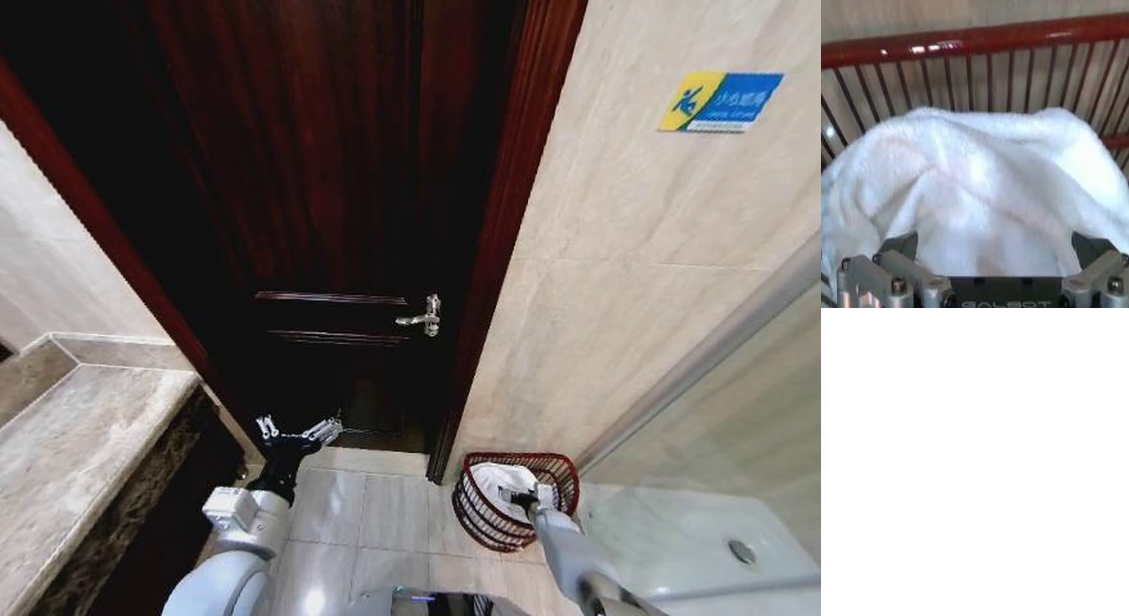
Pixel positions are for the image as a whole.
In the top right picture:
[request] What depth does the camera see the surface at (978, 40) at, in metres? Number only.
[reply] 0.26
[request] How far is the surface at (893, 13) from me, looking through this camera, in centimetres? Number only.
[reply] 27
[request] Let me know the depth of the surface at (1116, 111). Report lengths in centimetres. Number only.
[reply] 35
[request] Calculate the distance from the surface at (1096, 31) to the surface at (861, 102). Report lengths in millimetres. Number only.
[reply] 223
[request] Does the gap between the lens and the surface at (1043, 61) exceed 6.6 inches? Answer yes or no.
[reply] Yes.
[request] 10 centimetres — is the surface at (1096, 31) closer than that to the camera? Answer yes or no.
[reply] No.
